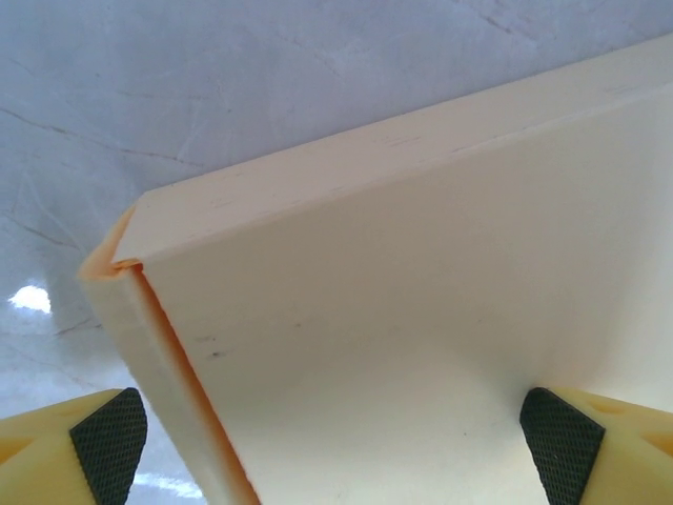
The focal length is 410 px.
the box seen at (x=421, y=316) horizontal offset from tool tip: right 1.5 centimetres
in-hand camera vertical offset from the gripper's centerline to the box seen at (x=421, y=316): up 3.0 centimetres
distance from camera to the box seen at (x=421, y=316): 7.3 centimetres
